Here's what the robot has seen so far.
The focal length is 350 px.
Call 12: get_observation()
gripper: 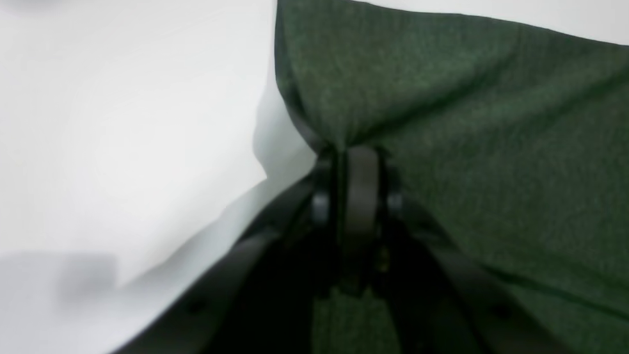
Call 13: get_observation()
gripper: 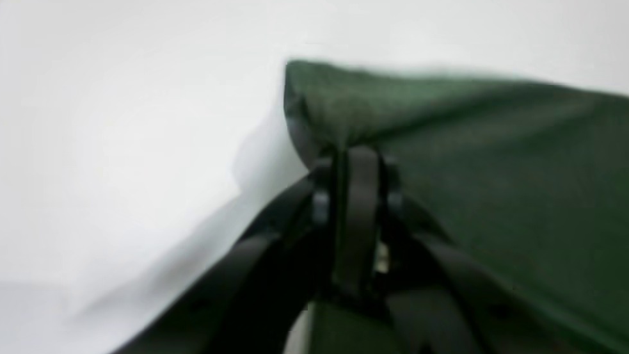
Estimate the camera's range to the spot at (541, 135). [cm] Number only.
18.0
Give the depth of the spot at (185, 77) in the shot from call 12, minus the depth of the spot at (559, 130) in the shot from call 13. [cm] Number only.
-4.3
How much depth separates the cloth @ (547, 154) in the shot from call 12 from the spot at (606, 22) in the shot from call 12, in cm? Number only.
3.9
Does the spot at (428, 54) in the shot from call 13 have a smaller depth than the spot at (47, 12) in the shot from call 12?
no
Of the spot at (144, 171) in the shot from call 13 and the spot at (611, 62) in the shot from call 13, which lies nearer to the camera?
spot at (144, 171) in the shot from call 13
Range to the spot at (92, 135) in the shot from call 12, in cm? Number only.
13.2
